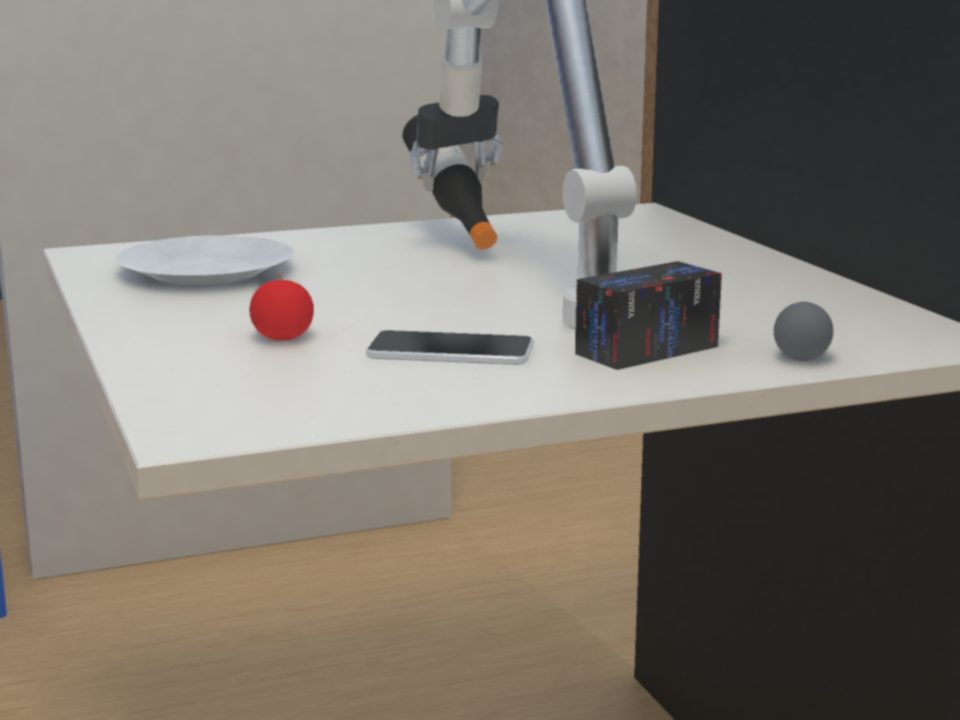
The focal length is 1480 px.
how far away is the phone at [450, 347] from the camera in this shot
144cm

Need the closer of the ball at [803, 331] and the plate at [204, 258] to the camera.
the ball

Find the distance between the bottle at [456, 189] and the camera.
183cm

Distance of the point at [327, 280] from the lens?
172cm

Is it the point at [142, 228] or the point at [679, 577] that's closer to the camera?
the point at [679, 577]

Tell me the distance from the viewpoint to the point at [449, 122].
178cm

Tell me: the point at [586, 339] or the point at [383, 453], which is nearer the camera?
the point at [383, 453]

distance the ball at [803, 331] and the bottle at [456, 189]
58cm

